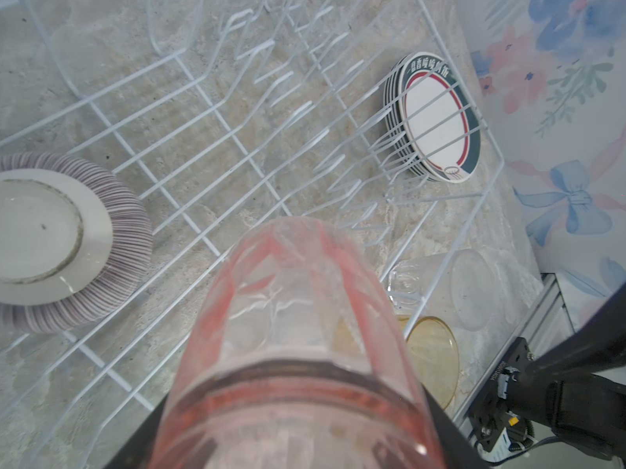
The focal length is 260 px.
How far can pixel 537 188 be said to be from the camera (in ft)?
1.993

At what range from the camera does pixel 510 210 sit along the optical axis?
1.878 ft

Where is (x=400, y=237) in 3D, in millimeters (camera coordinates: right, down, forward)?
(121, 5, 389)

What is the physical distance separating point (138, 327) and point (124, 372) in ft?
0.111

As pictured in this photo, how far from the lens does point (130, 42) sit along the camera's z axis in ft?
0.747

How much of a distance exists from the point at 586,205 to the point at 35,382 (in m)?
0.832

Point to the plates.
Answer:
[436, 121]

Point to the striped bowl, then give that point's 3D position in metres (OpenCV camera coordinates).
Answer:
[35, 243], at (-0.144, 0.004, 0.123)

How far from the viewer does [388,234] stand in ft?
1.239

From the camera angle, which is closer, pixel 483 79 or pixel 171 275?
pixel 171 275

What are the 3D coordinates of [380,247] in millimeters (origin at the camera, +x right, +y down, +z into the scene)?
(88, 17, 366)

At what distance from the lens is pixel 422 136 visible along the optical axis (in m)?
0.394

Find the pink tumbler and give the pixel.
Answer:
(292,333)

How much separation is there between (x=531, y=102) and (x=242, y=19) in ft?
1.874

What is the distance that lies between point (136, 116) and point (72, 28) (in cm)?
7.8

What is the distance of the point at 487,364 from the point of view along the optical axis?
46.8 centimetres

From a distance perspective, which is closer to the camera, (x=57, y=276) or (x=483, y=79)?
(x=57, y=276)

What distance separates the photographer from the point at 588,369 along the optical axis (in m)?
0.167

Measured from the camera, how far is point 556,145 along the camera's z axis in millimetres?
561

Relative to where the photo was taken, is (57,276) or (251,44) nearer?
(57,276)
